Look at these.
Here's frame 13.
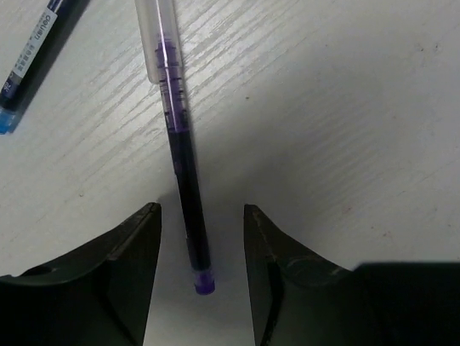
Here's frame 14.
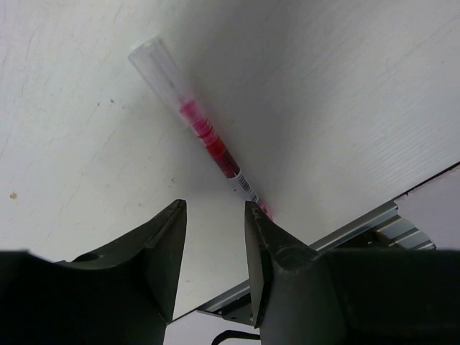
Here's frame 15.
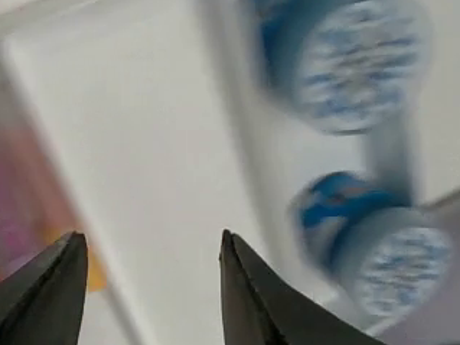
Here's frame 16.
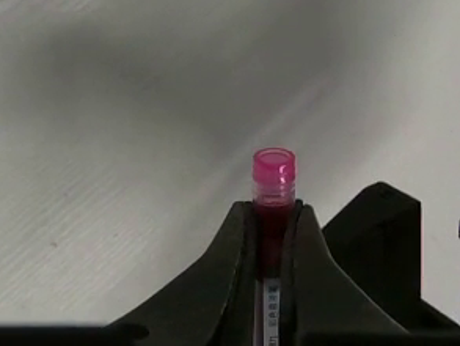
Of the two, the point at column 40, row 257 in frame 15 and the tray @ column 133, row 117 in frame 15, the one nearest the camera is the point at column 40, row 257 in frame 15.
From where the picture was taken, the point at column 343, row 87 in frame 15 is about 10.2 inches away.
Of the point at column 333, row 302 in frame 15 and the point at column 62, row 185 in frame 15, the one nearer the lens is the point at column 62, row 185 in frame 15.
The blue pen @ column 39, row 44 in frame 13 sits 5.1 inches from the camera.
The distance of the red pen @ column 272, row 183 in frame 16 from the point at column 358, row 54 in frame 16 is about 9.8 inches.
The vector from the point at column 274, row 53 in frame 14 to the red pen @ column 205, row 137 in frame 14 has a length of 2.1 inches.
